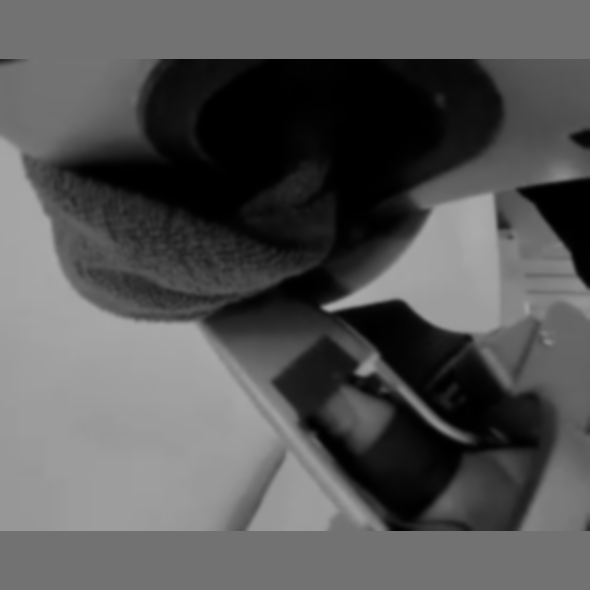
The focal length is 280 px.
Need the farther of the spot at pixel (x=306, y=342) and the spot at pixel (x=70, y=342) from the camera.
The spot at pixel (x=70, y=342).
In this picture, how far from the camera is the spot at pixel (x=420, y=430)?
2.8 inches.
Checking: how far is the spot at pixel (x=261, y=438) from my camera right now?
21.3 inches.
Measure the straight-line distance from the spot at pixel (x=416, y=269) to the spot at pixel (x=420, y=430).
17.2 inches.
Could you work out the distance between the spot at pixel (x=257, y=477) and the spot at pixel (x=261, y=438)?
3.5 inches.
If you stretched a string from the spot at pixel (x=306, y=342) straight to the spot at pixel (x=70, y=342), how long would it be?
15.4 inches.
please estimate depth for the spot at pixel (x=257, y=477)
20.3 inches.
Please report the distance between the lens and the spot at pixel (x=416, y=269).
18.3 inches.
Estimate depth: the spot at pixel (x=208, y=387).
18.8 inches.
